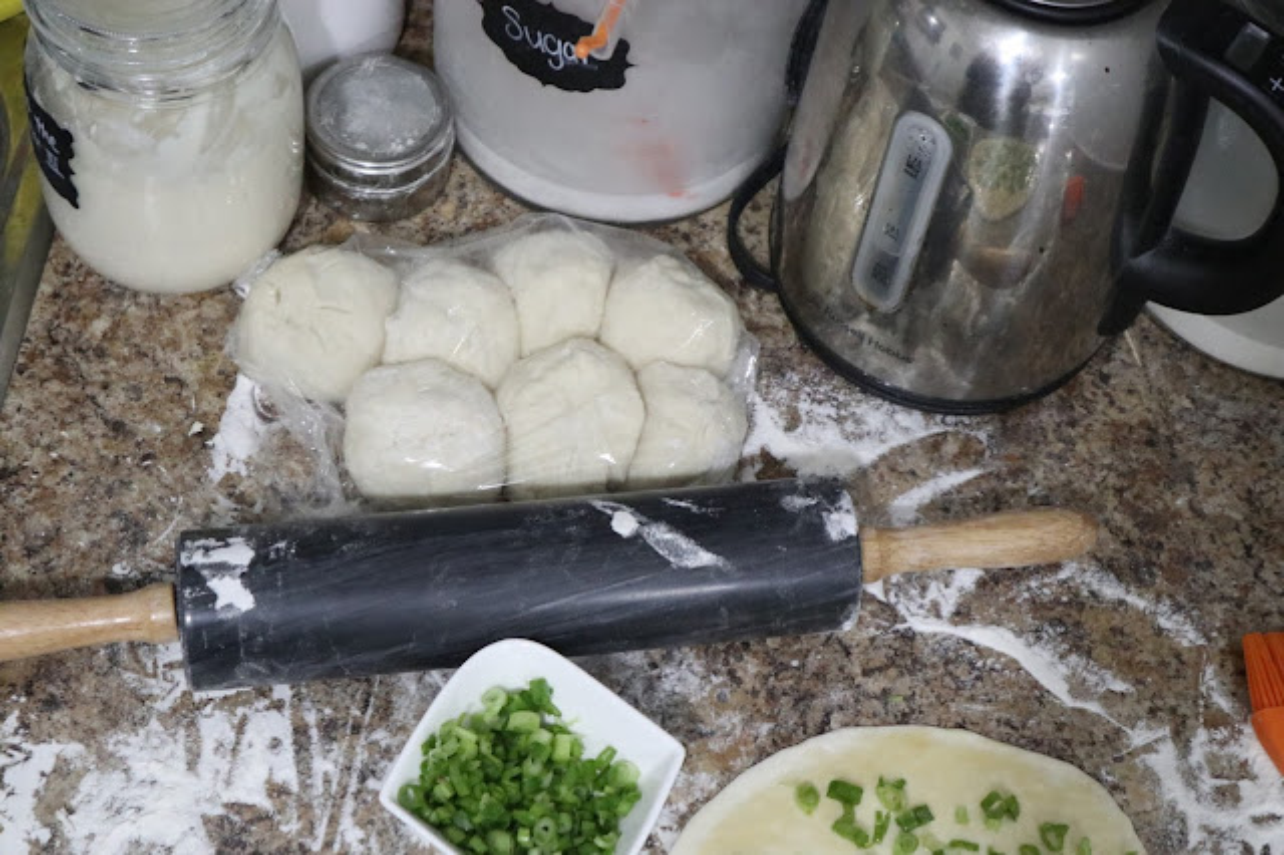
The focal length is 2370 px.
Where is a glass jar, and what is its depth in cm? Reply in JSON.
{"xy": [378, 137], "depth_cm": 97.5}
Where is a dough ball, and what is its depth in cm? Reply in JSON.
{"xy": [315, 322], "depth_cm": 92.2}
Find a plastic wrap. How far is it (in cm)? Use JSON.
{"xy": [498, 364], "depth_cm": 93.2}
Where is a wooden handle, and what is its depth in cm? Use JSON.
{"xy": [978, 542], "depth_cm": 89.3}
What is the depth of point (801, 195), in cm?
92.9
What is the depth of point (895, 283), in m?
0.905
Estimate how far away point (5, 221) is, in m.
0.968
